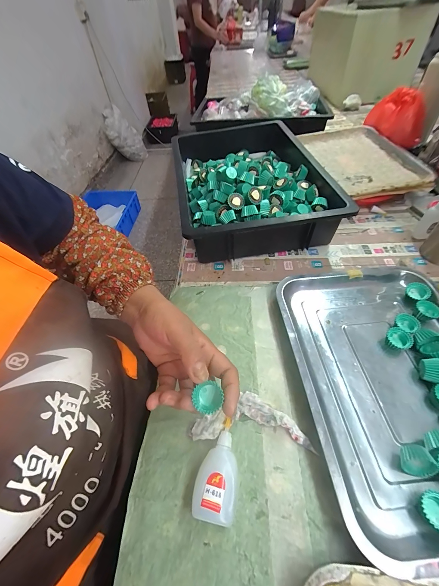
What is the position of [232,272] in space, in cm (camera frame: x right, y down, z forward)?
(2.5, -4.0, 47.8)

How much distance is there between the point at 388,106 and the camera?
663 millimetres

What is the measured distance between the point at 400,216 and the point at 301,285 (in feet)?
1.104

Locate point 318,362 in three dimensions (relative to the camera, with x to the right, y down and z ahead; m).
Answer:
(0.140, 0.098, 0.349)

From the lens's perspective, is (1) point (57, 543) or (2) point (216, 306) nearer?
(1) point (57, 543)

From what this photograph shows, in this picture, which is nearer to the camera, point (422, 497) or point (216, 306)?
point (422, 497)

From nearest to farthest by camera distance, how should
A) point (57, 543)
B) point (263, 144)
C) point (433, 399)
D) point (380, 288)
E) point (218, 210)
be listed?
point (57, 543)
point (433, 399)
point (380, 288)
point (218, 210)
point (263, 144)

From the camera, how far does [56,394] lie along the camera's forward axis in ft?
0.704

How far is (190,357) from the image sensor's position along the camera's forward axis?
0.250m

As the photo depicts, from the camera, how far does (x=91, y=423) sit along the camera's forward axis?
0.789 feet

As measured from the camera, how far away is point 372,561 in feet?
0.695

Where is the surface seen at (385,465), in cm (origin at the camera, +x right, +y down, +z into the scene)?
(18.4, 19.2, 27.3)

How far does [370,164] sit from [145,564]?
2.751 feet

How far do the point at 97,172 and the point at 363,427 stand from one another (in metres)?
2.739

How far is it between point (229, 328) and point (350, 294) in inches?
8.50

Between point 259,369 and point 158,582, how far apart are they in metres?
0.231

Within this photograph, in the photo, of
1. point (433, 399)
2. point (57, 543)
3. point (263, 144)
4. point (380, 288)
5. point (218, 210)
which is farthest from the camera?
point (263, 144)

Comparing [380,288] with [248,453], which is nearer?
[248,453]

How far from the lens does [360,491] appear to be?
25.7 centimetres

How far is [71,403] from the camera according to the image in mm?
219

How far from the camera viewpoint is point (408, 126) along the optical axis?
64.3cm

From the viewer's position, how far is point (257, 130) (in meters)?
0.708

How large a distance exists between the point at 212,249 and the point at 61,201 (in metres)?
0.239
